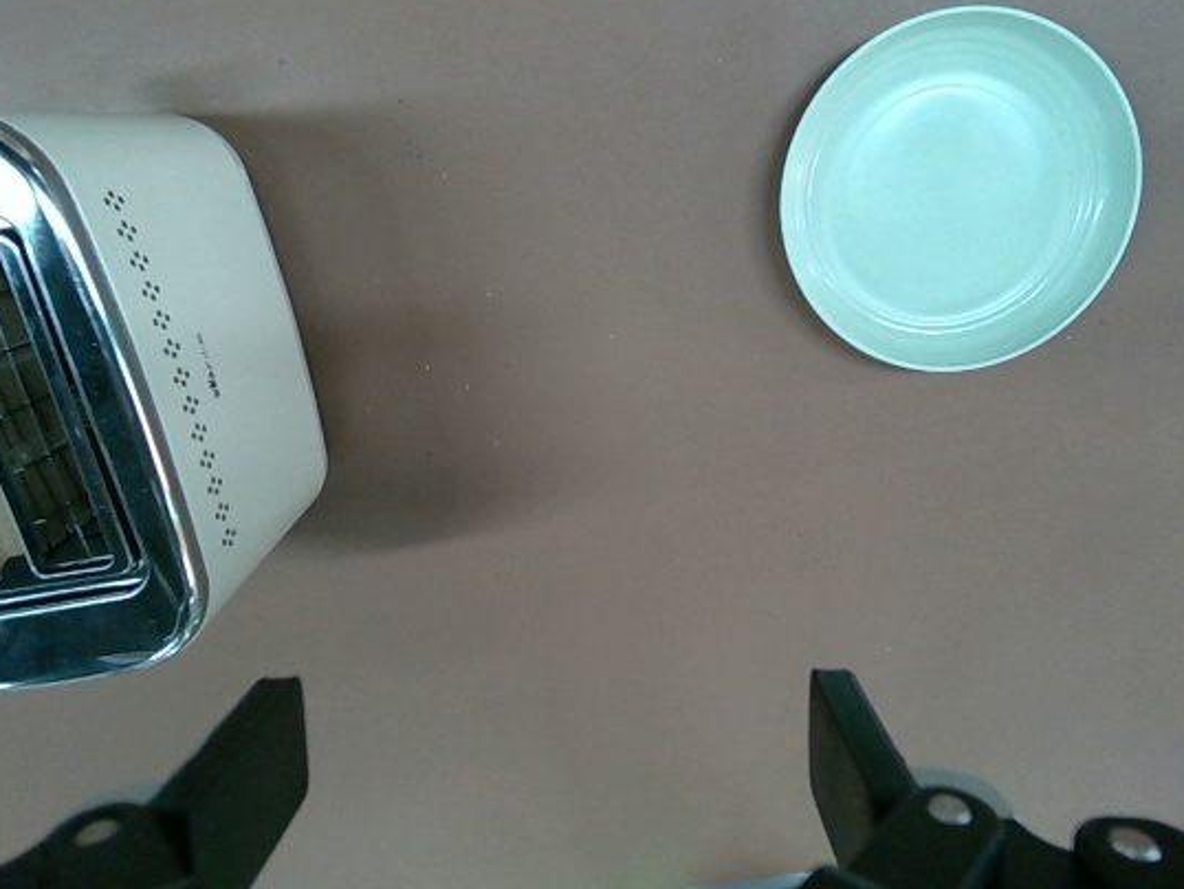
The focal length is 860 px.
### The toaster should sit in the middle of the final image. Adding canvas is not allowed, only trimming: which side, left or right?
right

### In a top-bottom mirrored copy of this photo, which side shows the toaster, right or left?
left

